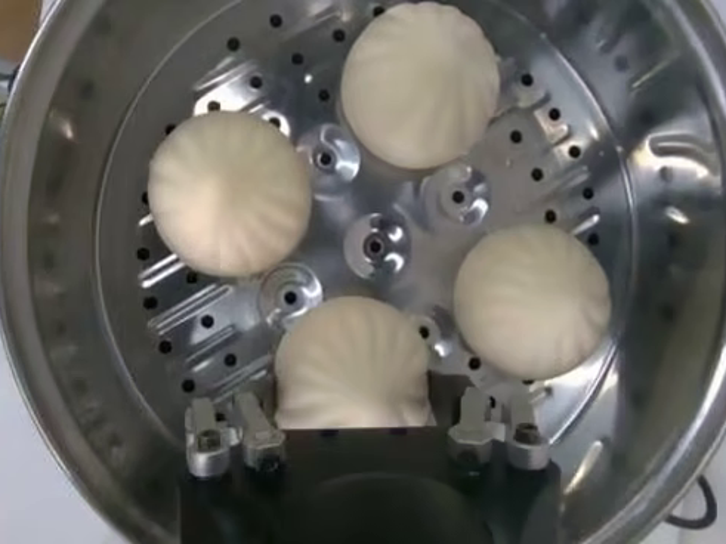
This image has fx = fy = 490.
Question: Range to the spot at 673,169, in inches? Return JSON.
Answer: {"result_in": 8.9}

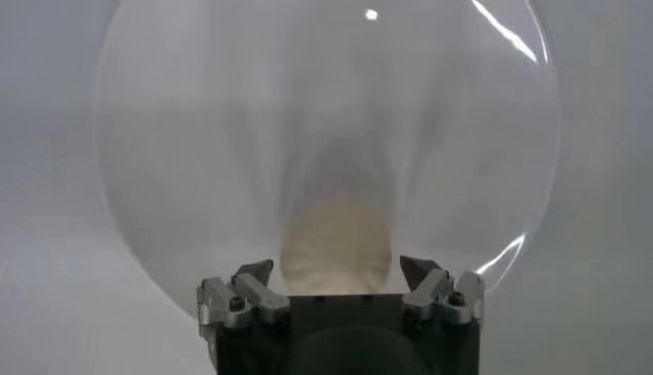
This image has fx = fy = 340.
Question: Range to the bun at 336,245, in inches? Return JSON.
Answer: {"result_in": 9.7}

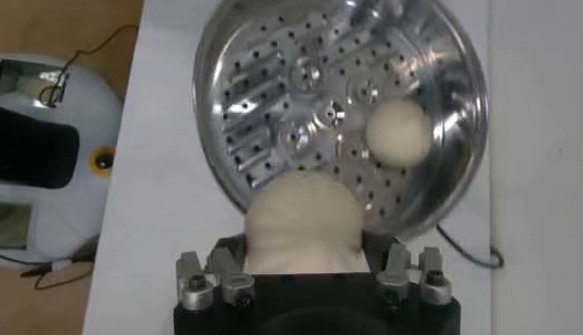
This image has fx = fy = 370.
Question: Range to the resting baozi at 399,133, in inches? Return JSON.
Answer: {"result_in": 15.4}

